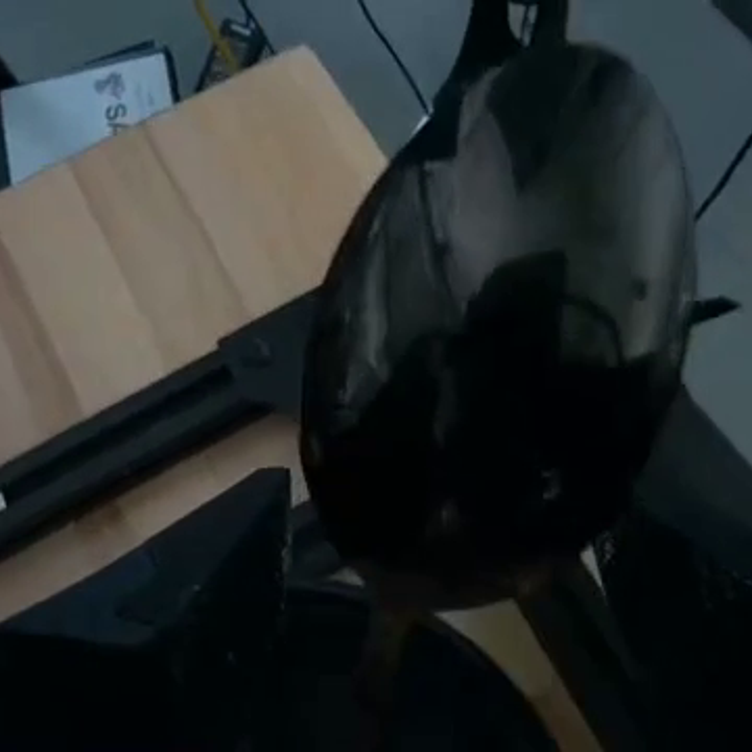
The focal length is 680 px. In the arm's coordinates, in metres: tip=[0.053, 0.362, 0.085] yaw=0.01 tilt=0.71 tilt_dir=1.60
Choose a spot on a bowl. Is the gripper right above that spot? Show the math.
Bowl: pixel (510, 272)
Going straight down, the gripper lands at: (451, 500)
Error right in the image ≈ 0.004 m
Error up in the image ≈ 0.016 m
Image right, in the arm's axes = (cos(yaw), sin(yaw)) = (cos(0.01), sin(0.01)) = (1.000, 0.010)
Image up, in the arm's axes = (-sin(yaw), cos(yaw)) = (-0.010, 1.000)
Move = error right · image right + error up · image up = 0.004 · (1.000, 0.010) + 0.016 · (-0.010, 1.000) = (0.004, 0.016) m
Goal = tip + move = (0.053, 0.362) + (0.004, 0.016) = (0.057, 0.378) m
Length of the move = √(0.004² + 0.016²) = 0.016 m
Lined up (within 0.02 m)? 0.016 < 0.02, so yes
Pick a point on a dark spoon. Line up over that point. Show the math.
Dark spoon: pixel (500, 314)
Going straight down, the gripper lands at: (451, 500)
Error right in the image ≈ 0.003 m
Error up in the image ≈ 0.012 m
Image right, in the arm's axes = (cos(yaw), sin(yaw)) = (cos(0.01), sin(0.01)) = (1.000, 0.010)
Image up, in the arm's axes = (-sin(yaw), cos(yaw)) = (-0.010, 1.000)
Move = error right · image right + error up · image up = 0.003 · (1.000, 0.010) + 0.012 · (-0.010, 1.000) = (0.003, 0.012) m
Goal = tip + move = (0.053, 0.362) + (0.003, 0.012) = (0.056, 0.374) m
Length of the move = √(0.003² + 0.012²) = 0.012 m
Already lined up (within 0.02 m)? 0.012 < 0.02, so yes
